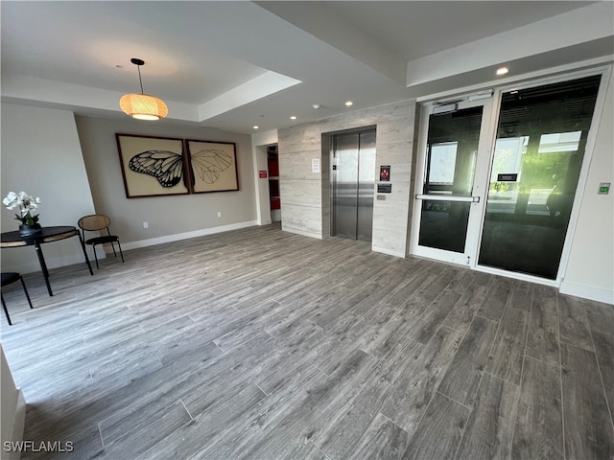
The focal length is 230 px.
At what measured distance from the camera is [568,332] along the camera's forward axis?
7.18 feet

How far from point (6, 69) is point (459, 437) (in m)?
6.00

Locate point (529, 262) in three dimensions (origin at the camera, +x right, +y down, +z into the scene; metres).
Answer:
(3.00, 0.43, 3.15)

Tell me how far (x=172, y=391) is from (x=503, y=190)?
4.33 meters

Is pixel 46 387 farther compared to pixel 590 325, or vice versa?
pixel 590 325

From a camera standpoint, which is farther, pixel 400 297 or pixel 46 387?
pixel 400 297

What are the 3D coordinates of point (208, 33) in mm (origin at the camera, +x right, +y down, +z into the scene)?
(-793, -1590, 1878)

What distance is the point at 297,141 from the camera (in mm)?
5281

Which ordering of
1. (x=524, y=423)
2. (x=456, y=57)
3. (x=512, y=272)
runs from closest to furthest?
(x=524, y=423) → (x=456, y=57) → (x=512, y=272)

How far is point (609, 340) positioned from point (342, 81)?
12.1 feet

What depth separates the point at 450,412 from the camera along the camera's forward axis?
149 cm

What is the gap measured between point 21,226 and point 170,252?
1997mm

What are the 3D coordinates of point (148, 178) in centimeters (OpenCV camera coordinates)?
(-338, -109, 496)

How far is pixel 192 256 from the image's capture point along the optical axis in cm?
449

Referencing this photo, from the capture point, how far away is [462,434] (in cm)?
136

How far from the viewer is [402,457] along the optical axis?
126 cm

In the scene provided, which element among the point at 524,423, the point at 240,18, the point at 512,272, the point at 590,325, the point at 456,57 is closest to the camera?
the point at 524,423

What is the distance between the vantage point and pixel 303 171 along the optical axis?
5.32m

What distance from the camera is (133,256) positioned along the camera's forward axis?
455cm

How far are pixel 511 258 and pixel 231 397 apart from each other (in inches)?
152

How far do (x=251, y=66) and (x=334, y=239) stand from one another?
3.56m

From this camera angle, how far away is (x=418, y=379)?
1.73m

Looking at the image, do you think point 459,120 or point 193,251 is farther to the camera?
point 193,251
